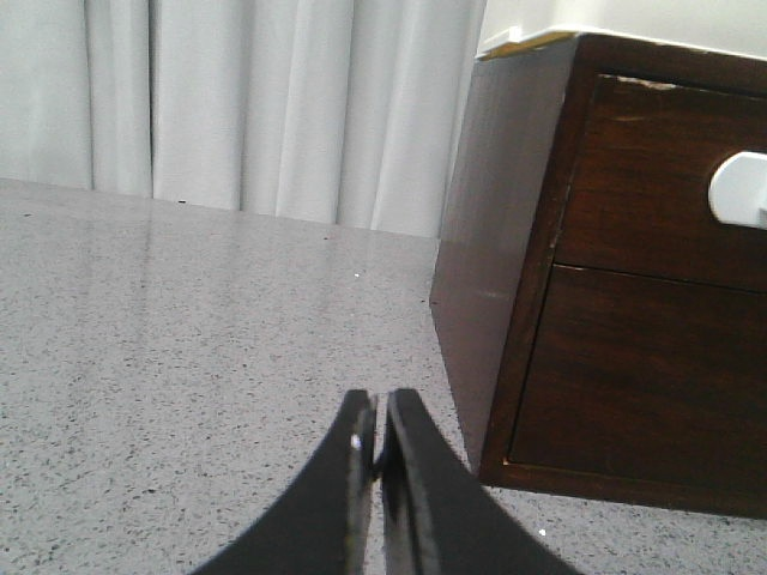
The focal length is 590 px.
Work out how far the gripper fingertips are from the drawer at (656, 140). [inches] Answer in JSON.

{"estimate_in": 7.3}

